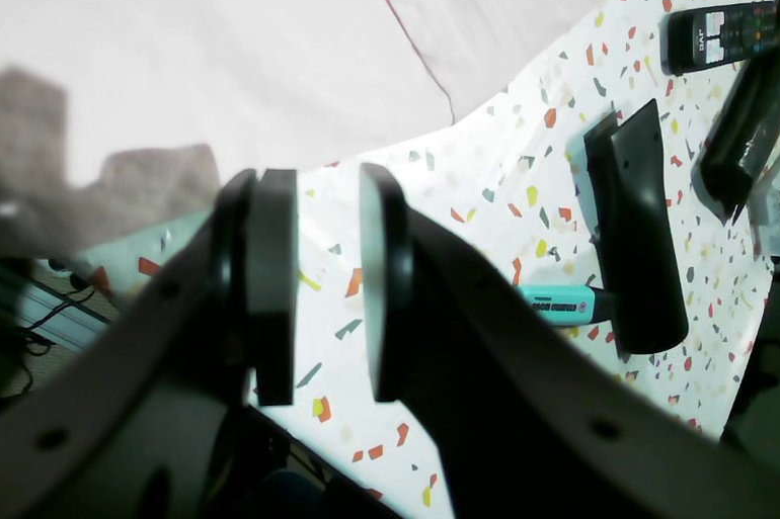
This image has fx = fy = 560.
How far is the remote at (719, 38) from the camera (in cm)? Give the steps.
Real size ≈ 4.3 cm
Opposite edges: (715, 6), (723, 63)
Size in the image = sqrt((723 - 715)^2 + (63 - 6)^2) = 58 px
Distance from the camera = focal length * real size / size in the image = 560 * 4.3 / 58 = 41.5 cm
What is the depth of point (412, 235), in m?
0.094
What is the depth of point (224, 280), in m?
0.087
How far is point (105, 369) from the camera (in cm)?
6.7
